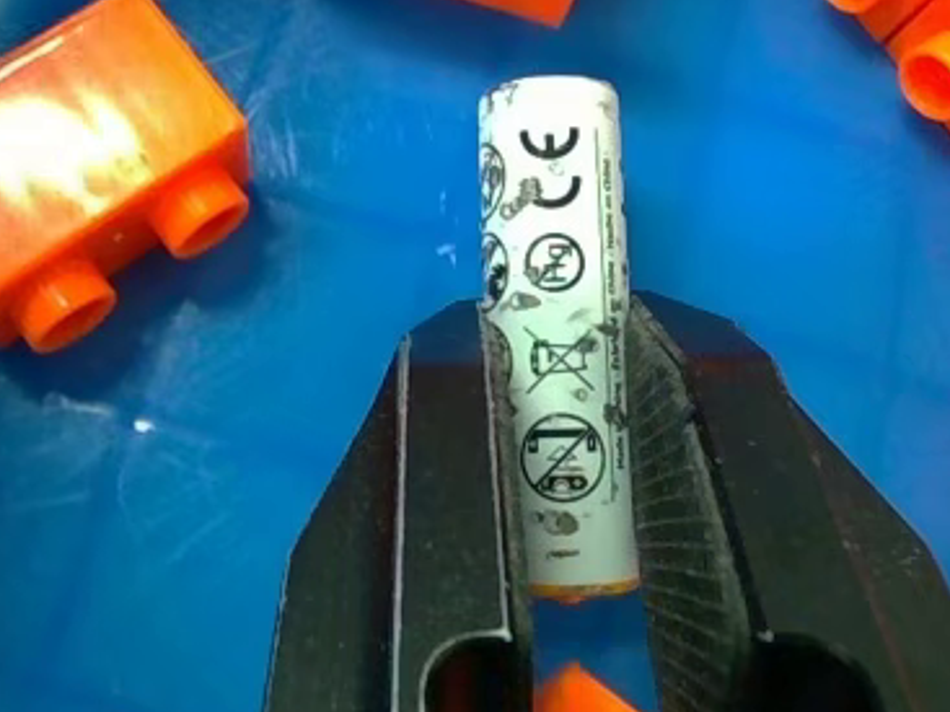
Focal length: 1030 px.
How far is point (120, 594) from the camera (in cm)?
9.5
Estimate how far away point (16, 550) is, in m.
0.10
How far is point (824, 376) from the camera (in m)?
0.11
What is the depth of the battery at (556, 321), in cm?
9.8
